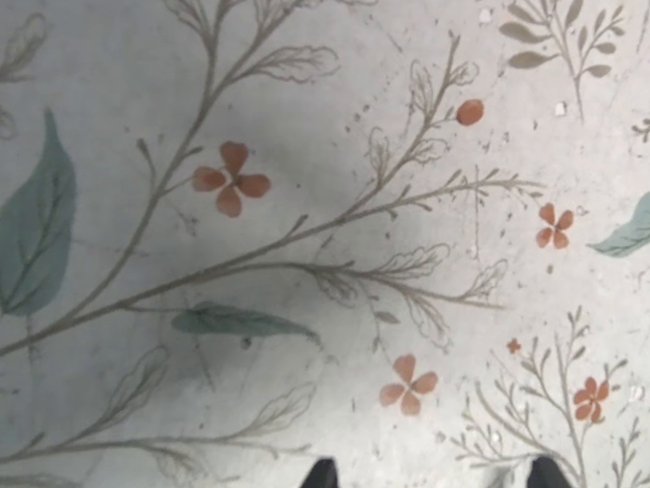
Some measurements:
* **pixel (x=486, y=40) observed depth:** 125 mm
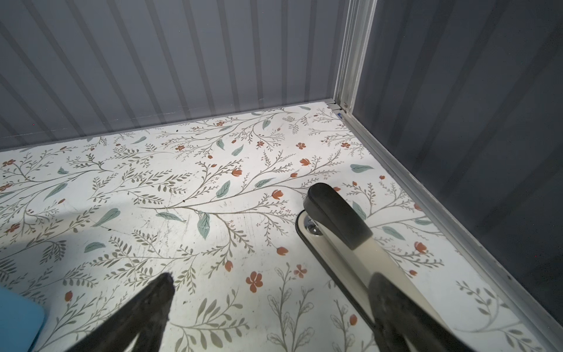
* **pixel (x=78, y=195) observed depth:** 285 mm
